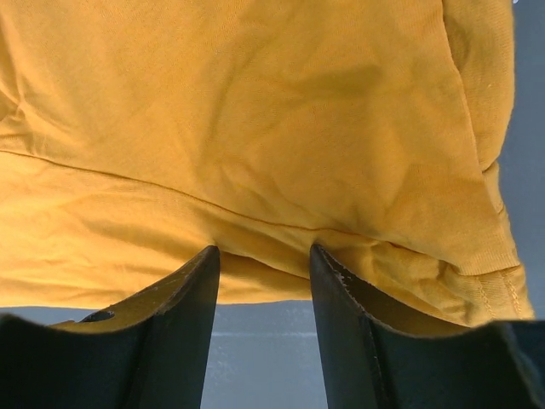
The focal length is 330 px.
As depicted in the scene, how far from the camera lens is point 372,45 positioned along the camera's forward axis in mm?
104

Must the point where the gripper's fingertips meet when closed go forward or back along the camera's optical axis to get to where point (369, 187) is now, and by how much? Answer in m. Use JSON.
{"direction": "back", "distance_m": 0.026}

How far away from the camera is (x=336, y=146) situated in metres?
0.120

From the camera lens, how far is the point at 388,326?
0.060 m

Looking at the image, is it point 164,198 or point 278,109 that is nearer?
point 278,109

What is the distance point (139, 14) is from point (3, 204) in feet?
0.352

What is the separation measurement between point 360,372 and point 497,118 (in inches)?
3.53

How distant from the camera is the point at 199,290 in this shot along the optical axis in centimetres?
10.5

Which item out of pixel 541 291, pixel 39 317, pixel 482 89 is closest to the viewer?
pixel 482 89

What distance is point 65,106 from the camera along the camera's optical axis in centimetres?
12.9

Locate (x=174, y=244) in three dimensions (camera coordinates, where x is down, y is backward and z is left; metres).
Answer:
(0.017, -0.150, 0.044)

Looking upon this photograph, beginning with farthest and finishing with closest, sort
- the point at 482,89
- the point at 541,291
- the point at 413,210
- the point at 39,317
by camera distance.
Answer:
the point at 39,317 → the point at 541,291 → the point at 413,210 → the point at 482,89

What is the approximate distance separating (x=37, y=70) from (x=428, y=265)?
167mm

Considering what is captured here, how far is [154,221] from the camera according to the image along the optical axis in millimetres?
145

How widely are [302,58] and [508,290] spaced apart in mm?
113

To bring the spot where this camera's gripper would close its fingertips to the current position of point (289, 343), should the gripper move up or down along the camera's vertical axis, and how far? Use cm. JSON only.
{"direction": "down", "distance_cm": 5.7}

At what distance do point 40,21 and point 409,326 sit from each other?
5.84 inches

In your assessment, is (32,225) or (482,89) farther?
(32,225)

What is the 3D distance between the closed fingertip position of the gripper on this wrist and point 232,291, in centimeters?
2.5

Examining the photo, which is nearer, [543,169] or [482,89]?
[482,89]

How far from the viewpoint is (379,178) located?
0.122 m

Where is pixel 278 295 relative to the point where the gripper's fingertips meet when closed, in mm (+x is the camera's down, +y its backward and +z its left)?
(20, -5, -7)

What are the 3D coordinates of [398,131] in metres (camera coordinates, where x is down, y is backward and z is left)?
(-0.026, -0.115, -0.044)

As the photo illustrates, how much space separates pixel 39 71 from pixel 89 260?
84 millimetres

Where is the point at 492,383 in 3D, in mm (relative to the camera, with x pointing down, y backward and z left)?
(18, -34, -23)

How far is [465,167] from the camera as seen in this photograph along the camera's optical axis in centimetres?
11.2

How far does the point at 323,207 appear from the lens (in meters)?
0.128
